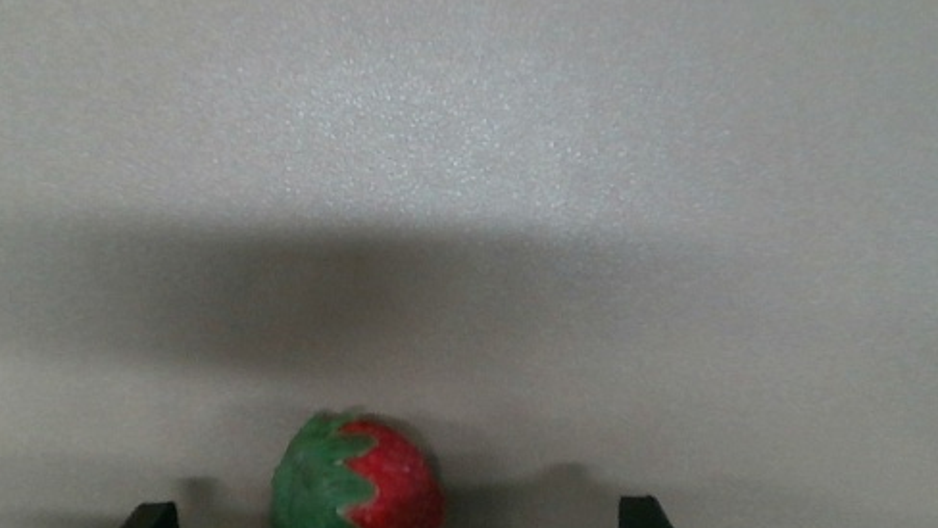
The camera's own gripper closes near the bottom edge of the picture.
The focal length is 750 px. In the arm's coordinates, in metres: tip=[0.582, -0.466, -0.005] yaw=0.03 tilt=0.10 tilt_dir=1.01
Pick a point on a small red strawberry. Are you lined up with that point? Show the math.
Small red strawberry: at (358, 500)
Where the gripper would land: (401, 515)
Error right in the image ≈ -0.009 m
Error up in the image ≈ 0.012 m
Image right, in the arm's axes = (cos(yaw), sin(yaw)) = (cos(0.03), sin(0.03)) = (1.000, 0.030)
Image up, in the arm's axes = (-sin(yaw), cos(yaw)) = (-0.030, 1.000)
Move = error right × image right + error up × image up = -0.009 × (1.000, 0.030) + 0.012 × (-0.030, 1.000) = (-0.009, 0.012) m
New position = tip + move = (0.582, -0.466) + (-0.009, 0.012) = (0.573, -0.454) m
Length of the move = √((-0.009)² + 0.012²) = 0.015 m
Lined up (within 0.02 m)? 0.015 < 0.02, so yes
